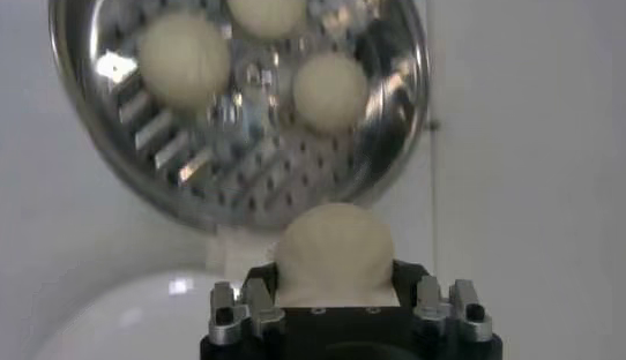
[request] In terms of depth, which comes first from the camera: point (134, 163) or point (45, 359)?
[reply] point (134, 163)
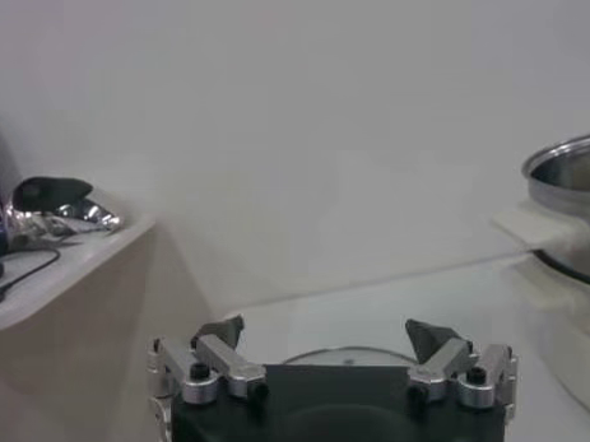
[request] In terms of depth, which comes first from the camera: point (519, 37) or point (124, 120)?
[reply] point (519, 37)
